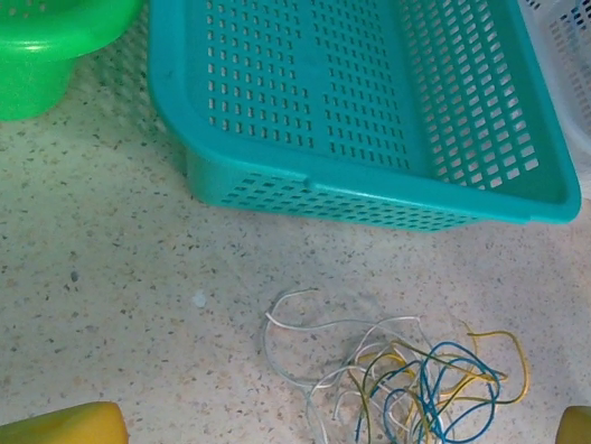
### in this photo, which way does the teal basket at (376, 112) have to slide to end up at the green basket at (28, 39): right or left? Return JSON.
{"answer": "left"}

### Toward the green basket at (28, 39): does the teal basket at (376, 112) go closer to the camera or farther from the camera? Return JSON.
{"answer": "closer"}

